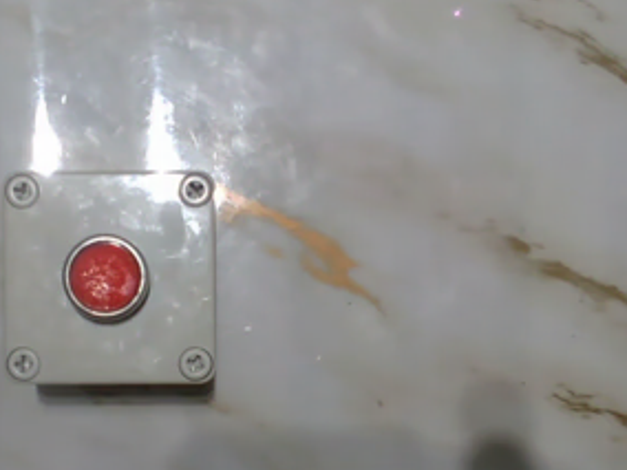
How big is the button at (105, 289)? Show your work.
True span ≈ 2.8 cm
Edge pixels: (105, 237), (105, 321)
Span in the image = 321 − 237 = 84 px
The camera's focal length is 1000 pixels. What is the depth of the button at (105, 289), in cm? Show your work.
Depth = focal length × true span ÷ span in the image = 1000 × 2.8 ÷ 84 = 33.3 cm
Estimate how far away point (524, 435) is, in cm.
42.8
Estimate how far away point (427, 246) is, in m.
0.43
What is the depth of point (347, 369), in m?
0.43
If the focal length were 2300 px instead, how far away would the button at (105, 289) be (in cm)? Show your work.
Depth = focal length × true span ÷ span in the image = 2300 × 2.8 ÷ 84 = 76.7 cm
